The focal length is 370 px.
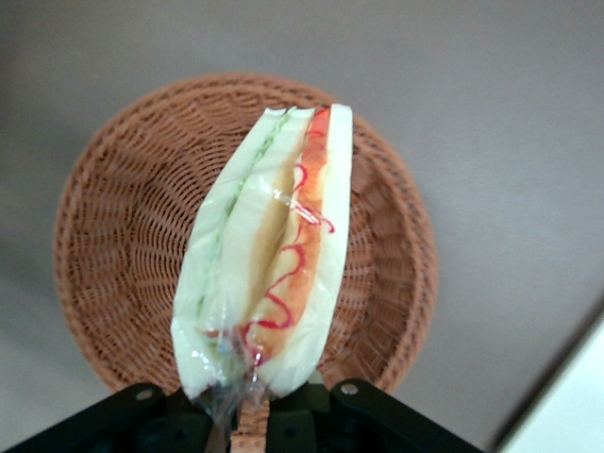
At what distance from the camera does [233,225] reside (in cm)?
12.0

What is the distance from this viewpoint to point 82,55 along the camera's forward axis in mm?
311

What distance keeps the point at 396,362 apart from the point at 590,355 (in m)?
0.178

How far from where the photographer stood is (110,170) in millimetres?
280

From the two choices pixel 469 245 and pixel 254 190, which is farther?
pixel 469 245

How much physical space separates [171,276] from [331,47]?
0.766 ft

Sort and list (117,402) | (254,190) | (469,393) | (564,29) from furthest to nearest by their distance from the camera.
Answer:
(469,393)
(564,29)
(254,190)
(117,402)

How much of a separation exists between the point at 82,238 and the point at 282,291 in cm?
24.8

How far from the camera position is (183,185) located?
1.003 feet

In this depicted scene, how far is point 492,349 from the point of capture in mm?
320

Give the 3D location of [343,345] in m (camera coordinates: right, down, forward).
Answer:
(0.033, 0.098, 0.314)

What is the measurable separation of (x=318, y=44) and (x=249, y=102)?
83 millimetres

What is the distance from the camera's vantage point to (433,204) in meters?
0.304

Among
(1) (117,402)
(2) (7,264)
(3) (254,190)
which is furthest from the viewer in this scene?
(2) (7,264)

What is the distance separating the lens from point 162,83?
0.308 meters

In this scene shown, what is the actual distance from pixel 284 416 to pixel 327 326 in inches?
1.18

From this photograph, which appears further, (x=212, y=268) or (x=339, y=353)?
(x=339, y=353)

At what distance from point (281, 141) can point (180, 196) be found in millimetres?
191

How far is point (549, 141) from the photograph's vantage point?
0.286 metres

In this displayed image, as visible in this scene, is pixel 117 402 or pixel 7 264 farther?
pixel 7 264

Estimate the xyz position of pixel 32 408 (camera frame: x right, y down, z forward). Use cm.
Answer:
(-28.1, 18.3, 37.8)

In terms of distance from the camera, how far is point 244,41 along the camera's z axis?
296mm

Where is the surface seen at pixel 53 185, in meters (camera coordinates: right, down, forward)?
(-0.231, -0.042, 0.334)
